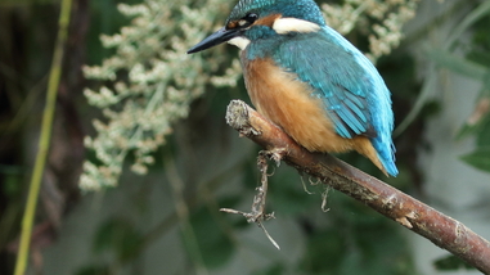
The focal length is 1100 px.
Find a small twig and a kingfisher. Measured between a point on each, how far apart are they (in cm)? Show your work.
Small twig: pixel (260, 195), depth ≈ 53.2 cm
Kingfisher: pixel (309, 75), depth ≈ 57.1 cm
Offset in the image plane ≈ 6.4 cm
Depth offset = 57.1 - 53.2 = 3.9 cm
Distance = sqrt(offset in the image plane^2 + depth offset^2) = sqrt(6.4^2 + 3.9^2) = 7.5 cm
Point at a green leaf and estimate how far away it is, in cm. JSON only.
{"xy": [482, 71], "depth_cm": 79.1}
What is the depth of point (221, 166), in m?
1.061
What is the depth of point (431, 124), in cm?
104.0
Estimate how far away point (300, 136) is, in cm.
55.8
